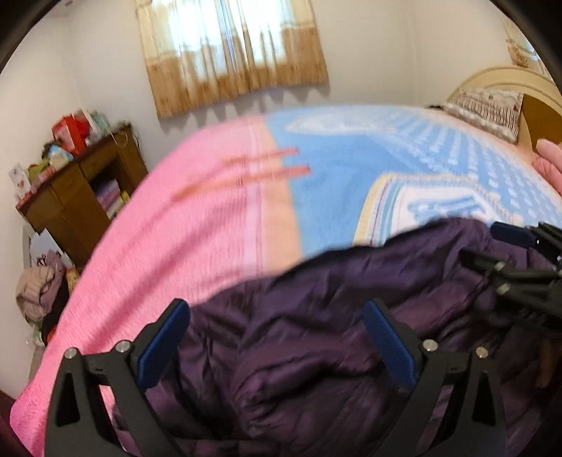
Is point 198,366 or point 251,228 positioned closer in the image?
point 198,366

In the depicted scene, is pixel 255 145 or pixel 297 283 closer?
pixel 297 283

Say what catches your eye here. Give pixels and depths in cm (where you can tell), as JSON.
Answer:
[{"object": "bed cover", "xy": [211, 229], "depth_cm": 27.8}, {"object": "wooden desk", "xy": [81, 197]}, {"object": "pillow", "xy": [485, 109]}, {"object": "dark purple padded jacket", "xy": [316, 334], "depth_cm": 13.9}]

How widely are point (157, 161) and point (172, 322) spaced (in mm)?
2057

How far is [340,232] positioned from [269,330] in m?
0.149

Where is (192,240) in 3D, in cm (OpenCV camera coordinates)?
(-10.6, -0.2, 26.5)

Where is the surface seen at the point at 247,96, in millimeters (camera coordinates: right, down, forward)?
(-221, -1165, 1461)

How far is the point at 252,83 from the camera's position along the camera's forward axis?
1337 mm

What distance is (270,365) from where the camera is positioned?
115mm

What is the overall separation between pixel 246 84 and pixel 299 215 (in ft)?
5.247

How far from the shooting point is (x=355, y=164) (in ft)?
1.212

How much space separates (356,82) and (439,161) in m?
1.609

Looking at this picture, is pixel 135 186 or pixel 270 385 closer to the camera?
pixel 270 385

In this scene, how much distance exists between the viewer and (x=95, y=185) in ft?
3.742

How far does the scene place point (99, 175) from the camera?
1189 mm

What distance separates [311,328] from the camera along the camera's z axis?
141 millimetres

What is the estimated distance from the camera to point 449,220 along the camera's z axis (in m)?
0.173

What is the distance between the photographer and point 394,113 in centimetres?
72.7
